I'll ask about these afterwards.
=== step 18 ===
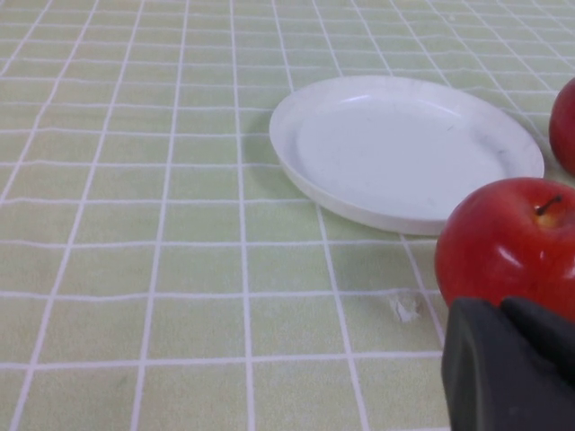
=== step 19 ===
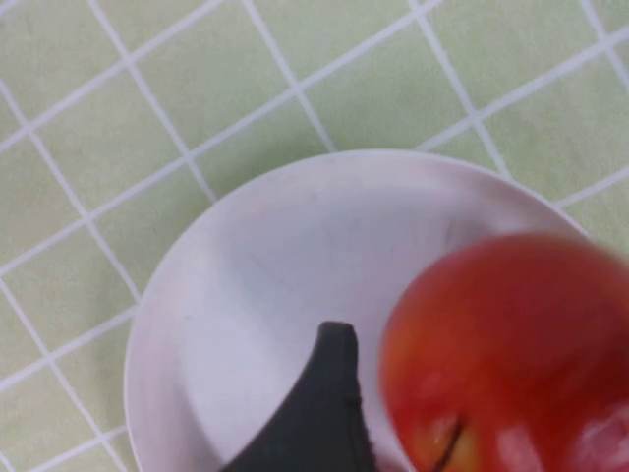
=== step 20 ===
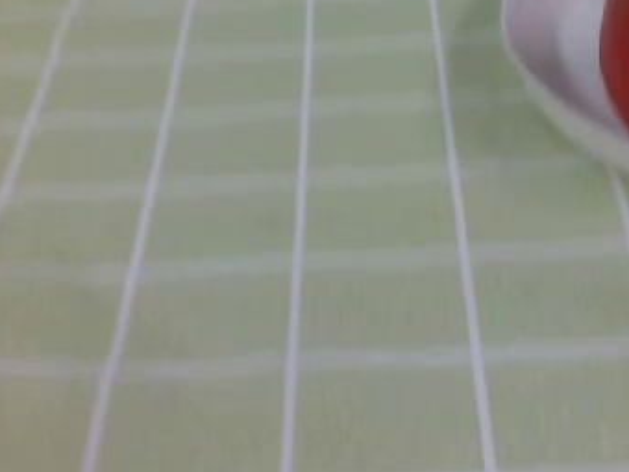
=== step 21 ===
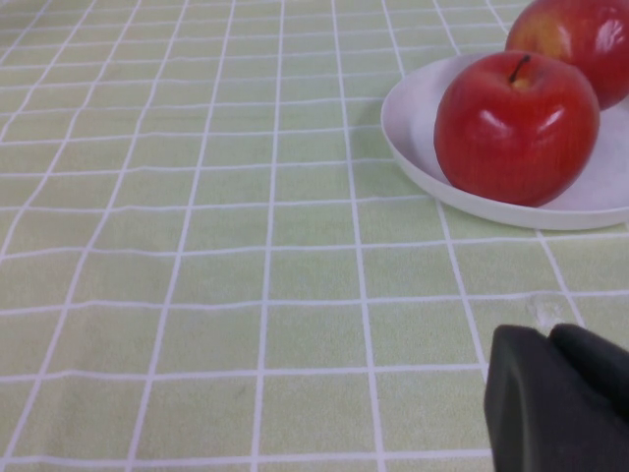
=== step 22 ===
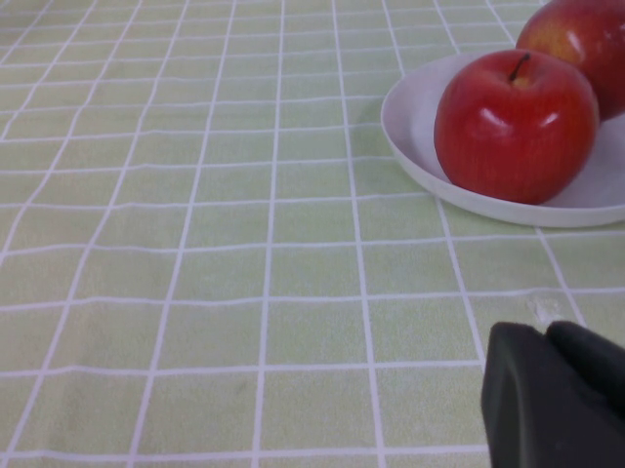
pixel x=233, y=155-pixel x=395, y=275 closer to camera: Pixel x=395, y=275.
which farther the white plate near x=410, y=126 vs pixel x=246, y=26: Pixel x=246, y=26.
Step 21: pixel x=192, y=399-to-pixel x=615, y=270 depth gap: 43 mm.
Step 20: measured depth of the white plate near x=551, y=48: 390 mm.
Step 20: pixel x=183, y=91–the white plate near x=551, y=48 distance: 132 mm.
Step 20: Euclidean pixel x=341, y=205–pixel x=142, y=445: 100 mm.
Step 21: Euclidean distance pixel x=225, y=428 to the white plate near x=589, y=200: 230 mm.
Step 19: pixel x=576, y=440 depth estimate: 124 mm.
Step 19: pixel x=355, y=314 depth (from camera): 223 mm.
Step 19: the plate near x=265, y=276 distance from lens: 225 mm.
